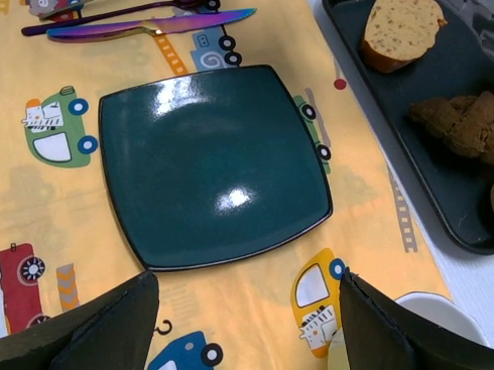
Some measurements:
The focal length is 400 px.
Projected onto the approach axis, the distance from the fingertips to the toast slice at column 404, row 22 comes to 37.0 centimeters.
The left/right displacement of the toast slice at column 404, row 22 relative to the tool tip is 15.5 centimeters right.
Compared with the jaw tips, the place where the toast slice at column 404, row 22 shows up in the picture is higher.
